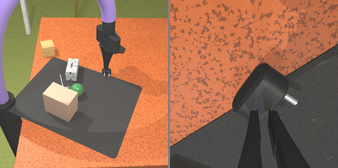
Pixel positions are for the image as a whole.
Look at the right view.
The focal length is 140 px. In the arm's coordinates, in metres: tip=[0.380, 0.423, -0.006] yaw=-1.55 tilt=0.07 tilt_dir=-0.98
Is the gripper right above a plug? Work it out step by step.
Plug: at (262, 92)
Where the gripper would land: (261, 111)
Gap right in the image ~ 0.000 m
Gap up in the image ~ 0.013 m
Image right, in the arm's axes = (cos(yaw), sin(yaw)) = (cos(-1.55), sin(-1.55)) = (0.021, -1.000)
Image up, in the arm's axes = (-sin(yaw), cos(yaw)) = (1.000, 0.021)
Move = gap right * image right + gap up * image up = 0.000 * (0.021, -1.000) + 0.013 * (1.000, 0.021) = (0.013, 0.000) m
New position = tip + move = (0.380, 0.423) + (0.013, 0.000) = (0.393, 0.423) m
Length of the move = sqrt(0.013**2 + 0.000**2) = 0.013 m
Lined up (within 0.02 m)? 0.013 < 0.02, so yes
